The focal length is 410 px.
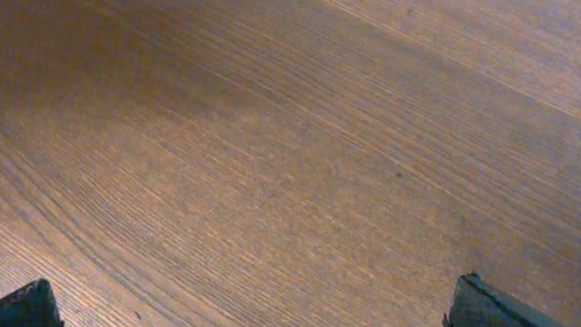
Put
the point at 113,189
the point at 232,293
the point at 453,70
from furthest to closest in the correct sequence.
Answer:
1. the point at 453,70
2. the point at 113,189
3. the point at 232,293

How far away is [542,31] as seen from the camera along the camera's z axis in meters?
0.35

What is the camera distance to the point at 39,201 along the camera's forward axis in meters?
0.27

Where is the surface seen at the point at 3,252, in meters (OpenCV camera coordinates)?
(-0.194, 0.060, 0.259)

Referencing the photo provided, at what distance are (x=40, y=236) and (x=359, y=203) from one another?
0.22 metres

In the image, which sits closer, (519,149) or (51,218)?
(51,218)

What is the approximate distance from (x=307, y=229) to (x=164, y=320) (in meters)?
0.11

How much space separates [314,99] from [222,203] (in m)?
0.11

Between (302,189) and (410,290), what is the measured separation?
0.307ft

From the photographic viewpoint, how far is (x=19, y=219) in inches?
10.53

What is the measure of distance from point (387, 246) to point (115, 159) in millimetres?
200

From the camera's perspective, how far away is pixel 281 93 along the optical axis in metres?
0.32

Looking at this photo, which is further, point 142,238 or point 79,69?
point 79,69

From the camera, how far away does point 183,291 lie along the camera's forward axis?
25.7cm

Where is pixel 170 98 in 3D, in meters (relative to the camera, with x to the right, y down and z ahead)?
(-0.093, -0.051, 0.309)

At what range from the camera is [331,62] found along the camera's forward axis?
32.7 centimetres

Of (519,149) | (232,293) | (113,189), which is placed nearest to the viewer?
(232,293)

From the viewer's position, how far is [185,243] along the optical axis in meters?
0.27

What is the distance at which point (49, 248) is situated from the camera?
26.1 centimetres

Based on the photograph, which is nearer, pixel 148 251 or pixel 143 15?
pixel 148 251

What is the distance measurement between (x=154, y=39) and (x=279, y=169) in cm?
15.6

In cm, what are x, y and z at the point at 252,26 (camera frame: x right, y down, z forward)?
(-3.3, -11.5, 33.8)

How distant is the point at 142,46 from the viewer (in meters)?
0.33
